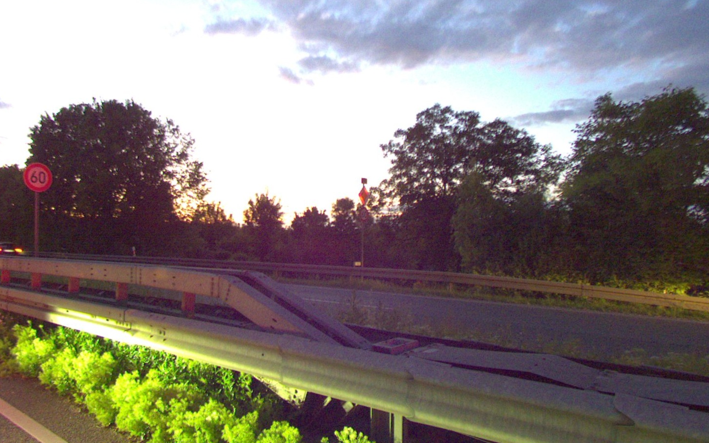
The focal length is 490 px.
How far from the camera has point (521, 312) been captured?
39.8 ft

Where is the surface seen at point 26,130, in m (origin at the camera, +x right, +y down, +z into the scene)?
(-25.91, -7.03, 36.34)

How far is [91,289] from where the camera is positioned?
6.71m

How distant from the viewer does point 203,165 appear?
37.7 m

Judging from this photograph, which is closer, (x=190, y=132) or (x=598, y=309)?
(x=598, y=309)

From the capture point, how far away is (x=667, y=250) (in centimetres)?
1598

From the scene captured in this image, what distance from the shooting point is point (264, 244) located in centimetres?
4141

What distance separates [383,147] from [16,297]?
30.7 metres

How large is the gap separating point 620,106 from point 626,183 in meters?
2.47

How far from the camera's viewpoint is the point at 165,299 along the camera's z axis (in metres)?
7.27

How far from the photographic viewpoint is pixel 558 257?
1770 centimetres

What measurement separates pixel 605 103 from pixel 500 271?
6582 mm

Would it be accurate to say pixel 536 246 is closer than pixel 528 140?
Yes

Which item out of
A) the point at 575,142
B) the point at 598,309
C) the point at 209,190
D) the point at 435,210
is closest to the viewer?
the point at 598,309

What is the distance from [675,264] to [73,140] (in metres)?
35.7

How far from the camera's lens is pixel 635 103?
14.5 meters

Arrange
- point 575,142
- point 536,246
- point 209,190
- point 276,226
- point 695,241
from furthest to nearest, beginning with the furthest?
point 276,226, point 209,190, point 575,142, point 536,246, point 695,241

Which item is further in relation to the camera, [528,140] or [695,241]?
[528,140]

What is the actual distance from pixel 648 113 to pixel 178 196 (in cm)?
3373

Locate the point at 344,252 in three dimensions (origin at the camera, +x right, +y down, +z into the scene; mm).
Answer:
(-792, 2227, 35709)

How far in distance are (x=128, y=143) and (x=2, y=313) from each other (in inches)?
1125

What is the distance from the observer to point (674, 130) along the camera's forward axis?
15047 mm

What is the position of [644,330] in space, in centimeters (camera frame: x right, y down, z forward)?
(539, 200, 977)
